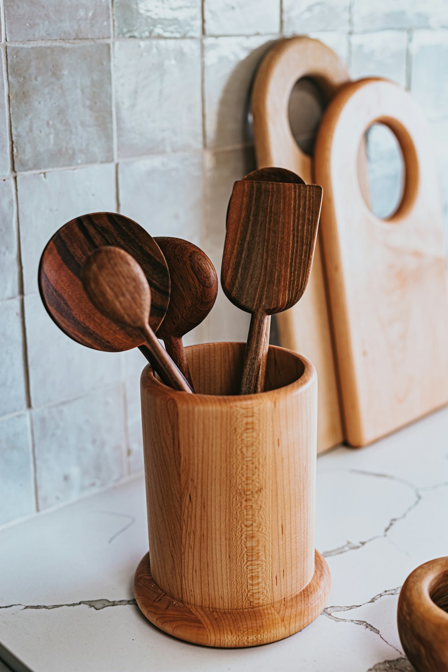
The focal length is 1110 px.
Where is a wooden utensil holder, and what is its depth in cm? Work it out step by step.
Position in the image: (231, 501)
Endpoints: (231, 644), (234, 342)
Apparent span = sqrt((234 - 231)^2 + (644 - 342)^2) = 302 px
True span: about 19.1 cm
Depth = focal length * true span / apparent span = 1110 * 19.1 / 302 = 70.2 cm
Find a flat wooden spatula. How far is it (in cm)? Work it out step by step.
Position in the image: (267, 256)
Endpoints: (245, 394), (279, 182)
Apparent span = sqrt((279 - 245)^2 + (394 - 182)^2) = 215 px
True span: about 13.9 cm
Depth = focal length * true span / apparent span = 1110 * 13.9 / 215 = 71.8 cm
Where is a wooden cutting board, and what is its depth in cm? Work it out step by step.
Position in the image: (289, 154)
Endpoints: (285, 40), (322, 450)
Apparent span = sqrt((322 - 285)^2 + (450 - 40)^2) = 412 px
True span: about 35.6 cm
Depth = focal length * true span / apparent span = 1110 * 35.6 / 412 = 95.9 cm
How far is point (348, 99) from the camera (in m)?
0.965
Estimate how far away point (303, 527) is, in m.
0.726
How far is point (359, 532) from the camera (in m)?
0.849
